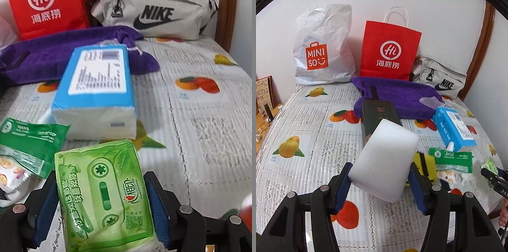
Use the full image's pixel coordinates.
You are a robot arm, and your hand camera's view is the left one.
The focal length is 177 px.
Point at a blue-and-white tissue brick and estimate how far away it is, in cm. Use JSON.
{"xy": [96, 95], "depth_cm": 18.4}
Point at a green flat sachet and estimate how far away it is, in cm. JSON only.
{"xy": [28, 141], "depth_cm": 17.8}
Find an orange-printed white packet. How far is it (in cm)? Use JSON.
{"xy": [7, 174], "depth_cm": 17.1}
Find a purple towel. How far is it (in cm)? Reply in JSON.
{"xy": [53, 55], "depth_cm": 40.6}
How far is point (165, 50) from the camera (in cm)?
38.2
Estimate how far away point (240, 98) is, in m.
0.24
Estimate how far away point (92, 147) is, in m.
0.11
